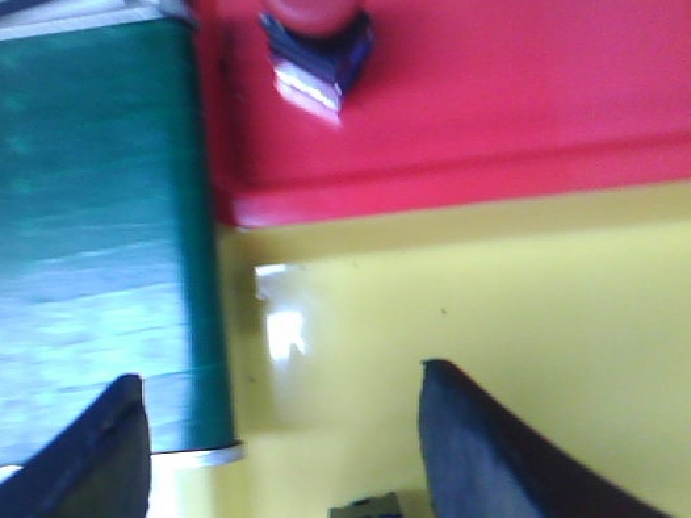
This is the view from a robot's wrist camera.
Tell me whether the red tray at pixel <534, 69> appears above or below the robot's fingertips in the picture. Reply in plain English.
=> The red tray at pixel <534, 69> appears above the robot's fingertips in the picture.
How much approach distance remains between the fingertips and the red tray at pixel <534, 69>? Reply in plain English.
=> In the gripper's forward direction, the gap from the tips to the red tray at pixel <534, 69> measures 189 mm.
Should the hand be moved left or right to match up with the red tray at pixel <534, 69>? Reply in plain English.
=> From the hand's current position, the red tray at pixel <534, 69> is to the right.
